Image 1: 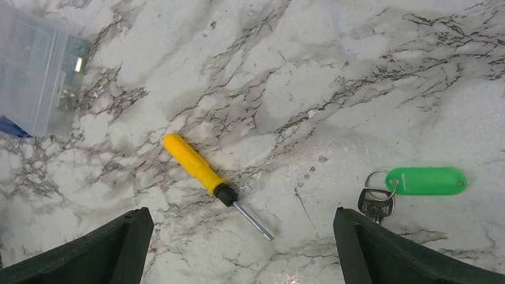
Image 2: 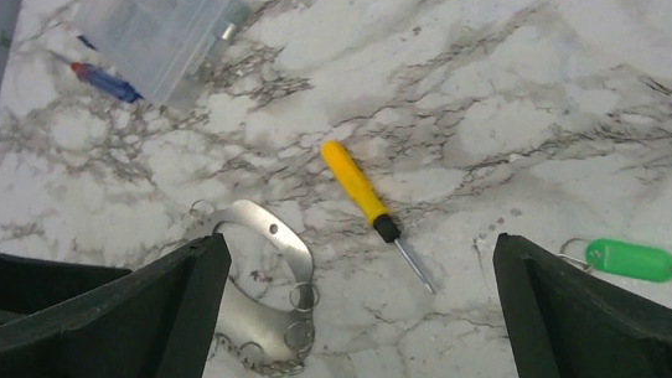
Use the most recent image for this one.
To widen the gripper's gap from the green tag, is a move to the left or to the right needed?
Left
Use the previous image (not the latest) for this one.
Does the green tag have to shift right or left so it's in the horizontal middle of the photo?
Left
